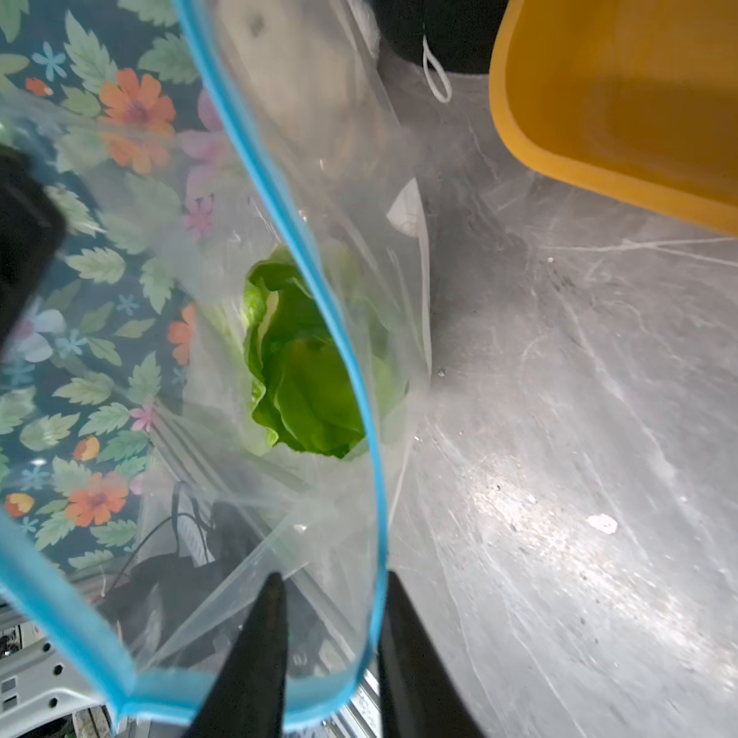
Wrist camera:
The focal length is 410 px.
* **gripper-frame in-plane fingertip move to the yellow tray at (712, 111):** right by 171 millimeters; up by 98 millimeters
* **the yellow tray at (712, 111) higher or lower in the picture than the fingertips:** higher
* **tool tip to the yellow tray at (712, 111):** 245 millimeters
